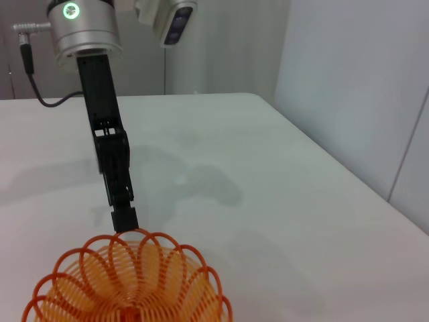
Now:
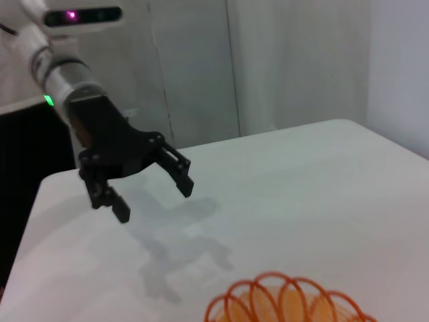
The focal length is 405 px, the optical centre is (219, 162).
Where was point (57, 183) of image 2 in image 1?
out of view
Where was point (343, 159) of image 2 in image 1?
[242, 129]
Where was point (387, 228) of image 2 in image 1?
[262, 197]
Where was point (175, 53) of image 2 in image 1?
out of view
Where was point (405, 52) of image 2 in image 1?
[313, 36]
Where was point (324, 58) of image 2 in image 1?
[251, 28]
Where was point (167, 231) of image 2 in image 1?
[49, 178]
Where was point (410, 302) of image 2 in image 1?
[263, 263]
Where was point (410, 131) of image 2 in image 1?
[307, 111]
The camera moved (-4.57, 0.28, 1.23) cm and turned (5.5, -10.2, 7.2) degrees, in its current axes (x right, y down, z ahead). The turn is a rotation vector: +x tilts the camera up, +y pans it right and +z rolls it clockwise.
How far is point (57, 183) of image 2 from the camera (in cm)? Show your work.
In image 1: out of view, so can't triangulate
Depth: about 68.5 cm
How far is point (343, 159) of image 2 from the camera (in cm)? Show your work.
In image 1: (242, 129)
Lens distortion: small
Without the rotation = (242, 129) rotated by (-5.5, 10.2, -7.2) degrees = (314, 160)
Disparity in x = 314 - 343 = -29 px
Pixels from centre = 314 - 219 = 95 px
Depth = (focal length * move right - pixels from centre * move ahead) / disparity = (405 * (-4.57) - 95 * 1.23) / (-29) = (-1850.85 - 116.85) / (-29) = -1967.7 / (-29) = 67.9 cm
